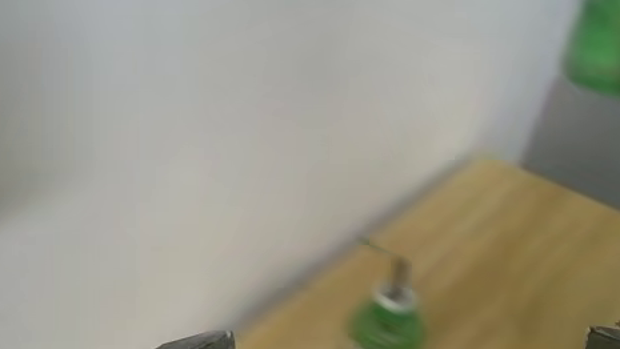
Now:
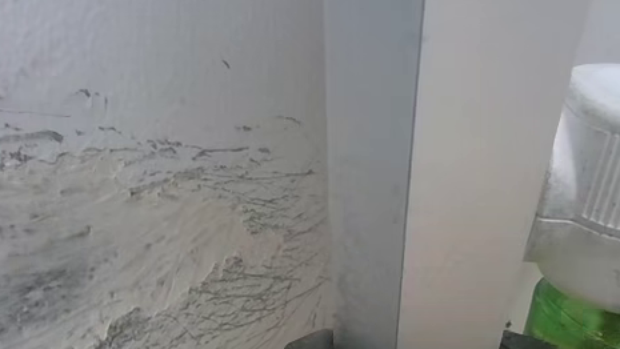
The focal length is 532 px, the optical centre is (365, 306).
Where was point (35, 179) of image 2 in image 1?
out of view
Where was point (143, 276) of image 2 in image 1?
out of view
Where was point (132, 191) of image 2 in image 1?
out of view
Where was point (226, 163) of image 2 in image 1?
out of view
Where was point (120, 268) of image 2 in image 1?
out of view
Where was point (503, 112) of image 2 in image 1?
out of view
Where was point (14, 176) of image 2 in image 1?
out of view
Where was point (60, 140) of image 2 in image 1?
out of view
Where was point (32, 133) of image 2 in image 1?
out of view
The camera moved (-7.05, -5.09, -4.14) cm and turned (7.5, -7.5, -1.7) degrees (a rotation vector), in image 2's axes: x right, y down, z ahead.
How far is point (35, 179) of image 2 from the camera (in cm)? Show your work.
In image 1: out of view, so can't triangulate
Estimated depth: about 8.9 cm
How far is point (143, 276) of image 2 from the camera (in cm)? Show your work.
In image 1: out of view, so can't triangulate
Estimated depth: about 11.3 cm
